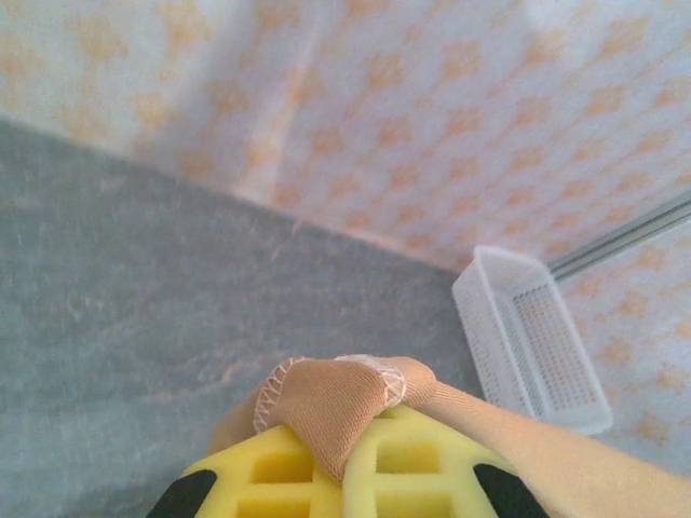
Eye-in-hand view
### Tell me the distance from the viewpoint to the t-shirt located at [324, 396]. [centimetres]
7.9cm.

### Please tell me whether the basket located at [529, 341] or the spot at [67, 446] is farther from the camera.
The basket located at [529, 341].

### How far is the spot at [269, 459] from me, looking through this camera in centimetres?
7.0cm.

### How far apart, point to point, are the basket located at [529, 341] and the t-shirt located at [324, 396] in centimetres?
93.6cm.

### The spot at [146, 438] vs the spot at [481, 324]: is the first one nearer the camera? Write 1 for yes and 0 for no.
1

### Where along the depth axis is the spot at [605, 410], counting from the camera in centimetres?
77.3cm.

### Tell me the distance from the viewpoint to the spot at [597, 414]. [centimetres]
77.4cm.

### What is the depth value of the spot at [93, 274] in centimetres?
48.1cm.

